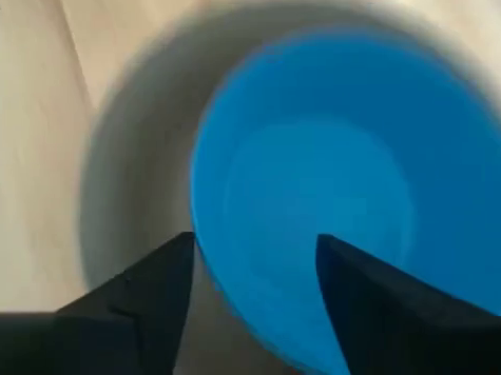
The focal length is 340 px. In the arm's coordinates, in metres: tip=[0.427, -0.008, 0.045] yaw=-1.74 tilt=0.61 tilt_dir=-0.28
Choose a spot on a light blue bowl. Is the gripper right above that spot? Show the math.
Light blue bowl: at (370, 176)
Where the gripper would land: (255, 248)
Offset right in the picture ≈ 0.048 m
Offset up in the picture ≈ 0.029 m
Picture right, in the arm's axes = (cos(yaw), sin(yaw)) = (cos(-1.74), sin(-1.74)) = (-0.168, -0.986)
Picture up, in the arm's axes = (-sin(yaw), cos(yaw)) = (0.986, -0.168)
Move = offset right · picture right + offset up · picture up = 0.048 · (-0.168, -0.986) + 0.029 · (0.986, -0.168) = (0.021, -0.052) m
Goal = tip + move = (0.427, -0.008) + (0.021, -0.052) = (0.448, -0.060) m
Length of the move = √(0.021² + (-0.052)²) = 0.056 m
Lined up (within 0.02 m)? 0.056 ≥ 0.02, so no
